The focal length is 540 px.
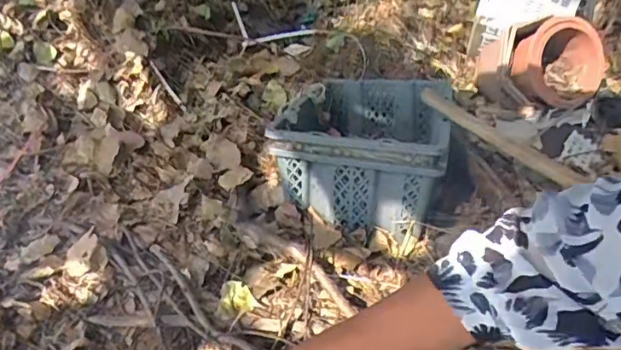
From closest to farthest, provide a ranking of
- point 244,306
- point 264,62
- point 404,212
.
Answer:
point 244,306, point 404,212, point 264,62

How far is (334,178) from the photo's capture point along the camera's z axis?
110.6 centimetres

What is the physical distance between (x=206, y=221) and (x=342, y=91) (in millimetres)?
555

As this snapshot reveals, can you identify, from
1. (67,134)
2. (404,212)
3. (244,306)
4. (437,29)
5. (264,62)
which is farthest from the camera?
(437,29)

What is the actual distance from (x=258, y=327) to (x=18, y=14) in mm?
1287

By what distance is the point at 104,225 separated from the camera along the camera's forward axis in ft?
3.827

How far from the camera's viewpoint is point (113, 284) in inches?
41.52

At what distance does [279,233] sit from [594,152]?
2.923 feet

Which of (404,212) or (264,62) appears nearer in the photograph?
(404,212)

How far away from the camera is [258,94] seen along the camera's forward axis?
1.444 m

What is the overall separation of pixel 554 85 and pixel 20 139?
151.8 centimetres

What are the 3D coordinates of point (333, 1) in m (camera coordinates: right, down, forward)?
(0.098, -0.756, 2.331)

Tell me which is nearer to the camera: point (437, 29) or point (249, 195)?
point (249, 195)

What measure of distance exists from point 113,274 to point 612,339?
36.04 inches

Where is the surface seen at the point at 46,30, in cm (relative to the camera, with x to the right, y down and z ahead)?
(-78.4, -42.9, 158.9)

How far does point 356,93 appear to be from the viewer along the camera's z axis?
147.2 cm

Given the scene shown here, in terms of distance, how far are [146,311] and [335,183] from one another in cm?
44.4

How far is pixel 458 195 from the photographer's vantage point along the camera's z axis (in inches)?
50.10

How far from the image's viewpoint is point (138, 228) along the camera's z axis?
45.74 inches

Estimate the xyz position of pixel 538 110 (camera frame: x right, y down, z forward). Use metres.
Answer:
(0.655, -0.185, 1.536)

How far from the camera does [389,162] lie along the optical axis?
104.0 centimetres

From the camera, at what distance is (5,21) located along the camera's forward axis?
1.612m

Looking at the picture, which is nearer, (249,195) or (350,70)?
(249,195)
